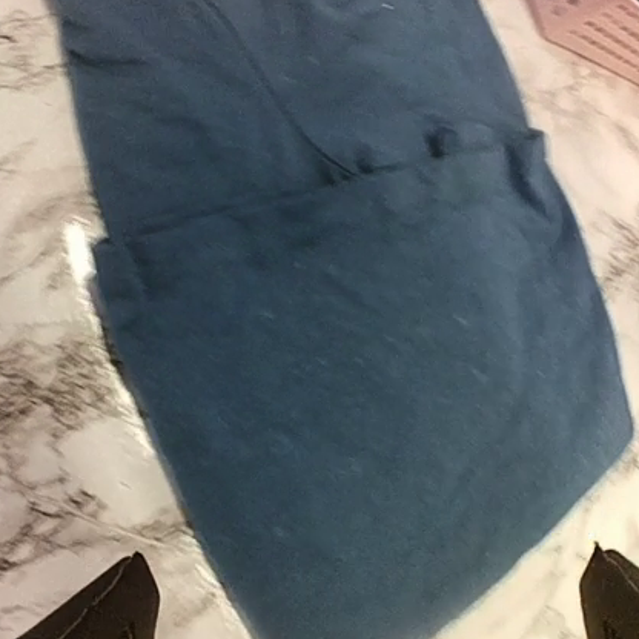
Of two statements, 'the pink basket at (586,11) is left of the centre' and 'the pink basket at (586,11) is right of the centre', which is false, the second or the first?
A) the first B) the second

A

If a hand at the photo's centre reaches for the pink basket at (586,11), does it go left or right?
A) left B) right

B

